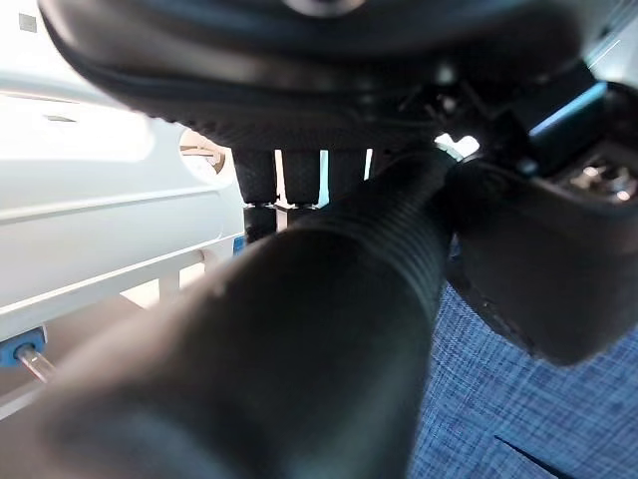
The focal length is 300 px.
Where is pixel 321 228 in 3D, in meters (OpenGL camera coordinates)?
(-0.002, 0.004, -0.051)

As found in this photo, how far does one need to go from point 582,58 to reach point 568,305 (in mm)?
40

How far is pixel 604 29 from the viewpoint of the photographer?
0.04 meters

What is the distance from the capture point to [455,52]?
0.05 metres

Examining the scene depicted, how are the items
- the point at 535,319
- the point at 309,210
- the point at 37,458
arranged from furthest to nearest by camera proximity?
the point at 309,210 → the point at 535,319 → the point at 37,458

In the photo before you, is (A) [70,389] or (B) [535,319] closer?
(A) [70,389]

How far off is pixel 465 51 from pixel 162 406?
0.06 metres

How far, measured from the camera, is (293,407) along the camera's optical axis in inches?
1.27

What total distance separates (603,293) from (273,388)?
0.168 ft

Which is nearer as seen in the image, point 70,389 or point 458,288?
point 70,389

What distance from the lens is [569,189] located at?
45mm

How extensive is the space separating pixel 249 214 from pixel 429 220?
7.9 cm

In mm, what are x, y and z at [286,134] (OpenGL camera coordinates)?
(-10, 25, -64)

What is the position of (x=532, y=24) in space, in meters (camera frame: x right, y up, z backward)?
(0.028, 0.032, -0.043)

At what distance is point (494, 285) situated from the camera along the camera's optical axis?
0.198 ft

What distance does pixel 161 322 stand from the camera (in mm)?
40

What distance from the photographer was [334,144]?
68 mm

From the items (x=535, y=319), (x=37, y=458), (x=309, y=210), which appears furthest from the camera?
(x=309, y=210)

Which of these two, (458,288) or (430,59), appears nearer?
(430,59)

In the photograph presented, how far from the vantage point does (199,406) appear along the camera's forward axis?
0.03 m

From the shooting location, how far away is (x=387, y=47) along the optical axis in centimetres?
4.6

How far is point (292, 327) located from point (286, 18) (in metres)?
0.04
